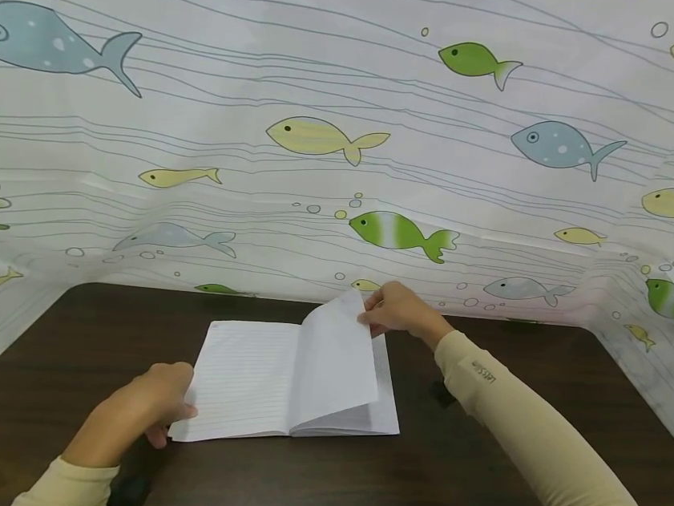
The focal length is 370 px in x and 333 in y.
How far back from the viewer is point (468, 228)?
556 millimetres

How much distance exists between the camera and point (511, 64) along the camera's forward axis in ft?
1.366

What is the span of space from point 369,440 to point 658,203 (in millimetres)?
603

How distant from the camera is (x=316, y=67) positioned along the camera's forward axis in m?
0.402

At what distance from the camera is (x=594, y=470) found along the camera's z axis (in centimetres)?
28.8

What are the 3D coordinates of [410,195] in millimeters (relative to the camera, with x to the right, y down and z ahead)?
(111, -96, 545)

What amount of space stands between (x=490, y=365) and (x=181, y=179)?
440 mm

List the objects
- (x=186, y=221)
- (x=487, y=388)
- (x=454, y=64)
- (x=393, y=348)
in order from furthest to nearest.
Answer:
1. (x=393, y=348)
2. (x=186, y=221)
3. (x=454, y=64)
4. (x=487, y=388)

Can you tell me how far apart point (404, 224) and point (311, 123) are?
0.216 meters

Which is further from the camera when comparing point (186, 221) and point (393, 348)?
point (393, 348)

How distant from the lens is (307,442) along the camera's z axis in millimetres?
492

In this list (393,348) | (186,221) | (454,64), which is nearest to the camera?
(454,64)

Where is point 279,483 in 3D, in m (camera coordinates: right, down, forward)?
(-0.065, 0.299, 0.452)

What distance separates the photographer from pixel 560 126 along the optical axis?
0.452m

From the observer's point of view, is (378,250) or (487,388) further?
(378,250)

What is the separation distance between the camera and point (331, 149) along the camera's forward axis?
0.481m

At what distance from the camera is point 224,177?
0.505 m

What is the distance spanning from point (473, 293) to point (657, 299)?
1.040ft

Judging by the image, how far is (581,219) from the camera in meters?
0.523

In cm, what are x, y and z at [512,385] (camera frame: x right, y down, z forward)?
(17.9, 15.1, 35.6)

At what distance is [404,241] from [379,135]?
19.3cm

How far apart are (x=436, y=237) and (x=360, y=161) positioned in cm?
18.2

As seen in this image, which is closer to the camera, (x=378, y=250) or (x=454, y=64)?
(x=454, y=64)
